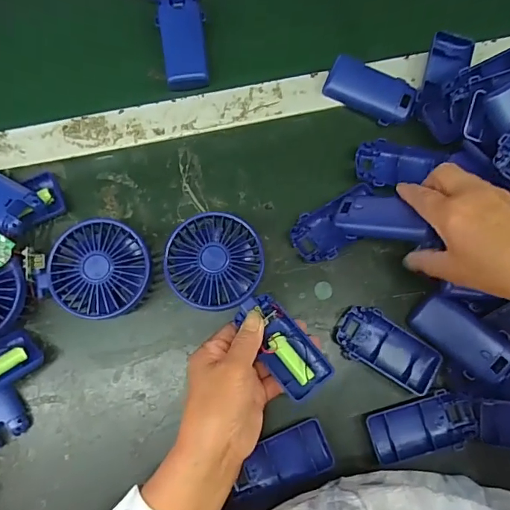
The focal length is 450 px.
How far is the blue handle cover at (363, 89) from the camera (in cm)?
45.8
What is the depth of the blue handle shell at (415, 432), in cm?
41.0
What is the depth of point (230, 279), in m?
0.382
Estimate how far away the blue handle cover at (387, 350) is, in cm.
42.2
